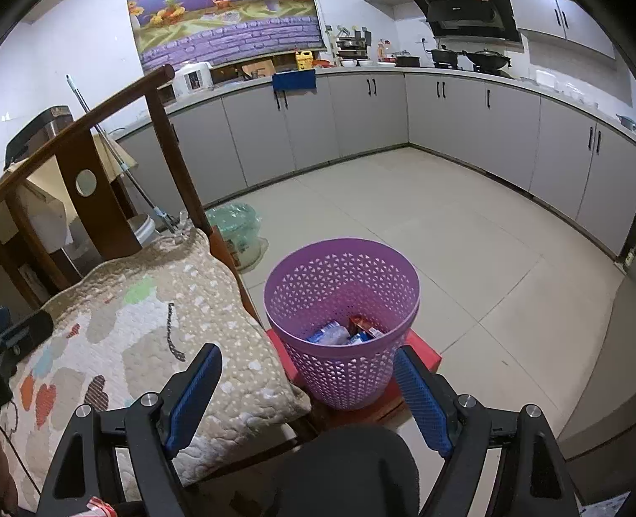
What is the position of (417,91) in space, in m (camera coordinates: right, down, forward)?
(0.838, -1.398, 1.696)

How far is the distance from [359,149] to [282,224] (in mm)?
1092

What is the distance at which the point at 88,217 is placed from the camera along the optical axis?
0.347 m

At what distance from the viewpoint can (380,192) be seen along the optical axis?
147.6cm

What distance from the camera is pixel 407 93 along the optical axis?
1796 mm

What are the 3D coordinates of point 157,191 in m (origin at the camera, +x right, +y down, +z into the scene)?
(-1.028, -0.453, 1.398)

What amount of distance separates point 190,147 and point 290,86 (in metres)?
0.758

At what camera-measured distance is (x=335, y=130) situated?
5.815 feet

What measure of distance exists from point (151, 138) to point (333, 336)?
1.552 m

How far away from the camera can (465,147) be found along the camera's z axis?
5.267 ft

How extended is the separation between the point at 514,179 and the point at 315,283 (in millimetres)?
1721

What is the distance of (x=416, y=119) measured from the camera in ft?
6.183

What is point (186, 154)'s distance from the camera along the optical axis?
1.375m

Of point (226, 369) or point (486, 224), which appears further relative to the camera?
point (486, 224)

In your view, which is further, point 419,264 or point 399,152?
point 399,152

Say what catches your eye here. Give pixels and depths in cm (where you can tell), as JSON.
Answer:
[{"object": "green plastic bag", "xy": [237, 227], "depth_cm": 96.8}, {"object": "mop", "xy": [116, 152], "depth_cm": 79.2}, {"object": "red block", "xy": [427, 357]}, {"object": "purple mesh trash basket", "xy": [341, 323]}]

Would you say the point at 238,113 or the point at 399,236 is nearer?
the point at 399,236

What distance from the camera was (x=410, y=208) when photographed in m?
1.294
